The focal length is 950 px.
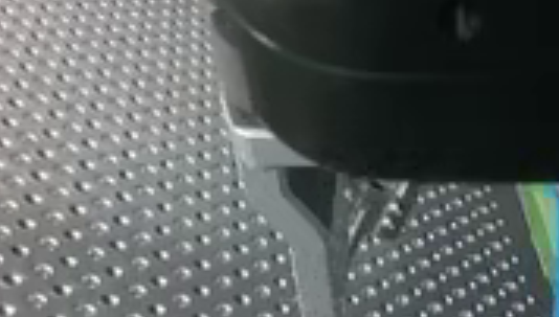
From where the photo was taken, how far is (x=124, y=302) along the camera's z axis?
1.438 feet

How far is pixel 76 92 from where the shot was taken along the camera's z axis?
576 millimetres

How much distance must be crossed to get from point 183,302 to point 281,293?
0.05 m

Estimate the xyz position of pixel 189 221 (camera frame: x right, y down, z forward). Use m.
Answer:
(-0.046, 0.033, 0.507)

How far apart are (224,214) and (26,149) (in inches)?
4.01

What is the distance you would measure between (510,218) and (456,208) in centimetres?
4.4

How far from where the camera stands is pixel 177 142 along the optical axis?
0.57 meters

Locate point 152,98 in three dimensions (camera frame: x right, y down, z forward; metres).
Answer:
(-0.074, -0.035, 0.598)

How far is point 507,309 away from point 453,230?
7.3cm

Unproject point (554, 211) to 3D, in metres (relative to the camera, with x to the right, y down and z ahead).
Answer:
(0.195, 0.037, 0.662)

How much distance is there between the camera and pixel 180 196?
52.3 cm

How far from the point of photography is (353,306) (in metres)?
0.49

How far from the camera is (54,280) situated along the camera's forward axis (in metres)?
0.44

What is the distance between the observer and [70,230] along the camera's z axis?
1.540ft

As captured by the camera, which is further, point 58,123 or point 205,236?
point 58,123

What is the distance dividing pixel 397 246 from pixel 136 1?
0.897 ft

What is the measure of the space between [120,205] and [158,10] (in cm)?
24.2

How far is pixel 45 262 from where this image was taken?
44.5 centimetres

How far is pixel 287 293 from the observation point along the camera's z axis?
481 mm
